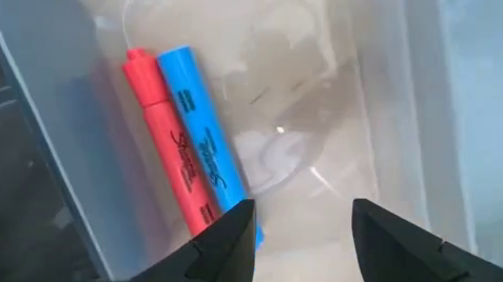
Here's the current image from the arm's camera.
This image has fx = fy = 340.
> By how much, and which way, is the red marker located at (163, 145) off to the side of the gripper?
Left 6.9 cm
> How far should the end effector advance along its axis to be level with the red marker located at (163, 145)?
7.3 cm
